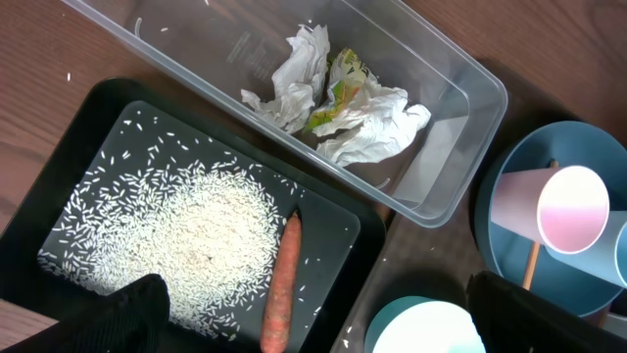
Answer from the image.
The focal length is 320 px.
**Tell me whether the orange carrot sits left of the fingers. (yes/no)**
Yes.

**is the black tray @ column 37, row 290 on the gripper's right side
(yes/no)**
No.

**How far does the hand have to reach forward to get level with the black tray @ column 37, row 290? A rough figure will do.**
Around 12 cm.

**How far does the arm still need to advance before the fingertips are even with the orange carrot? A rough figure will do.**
Around 13 cm.

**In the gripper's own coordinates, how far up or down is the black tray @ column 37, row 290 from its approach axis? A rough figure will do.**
Down: 12 cm.

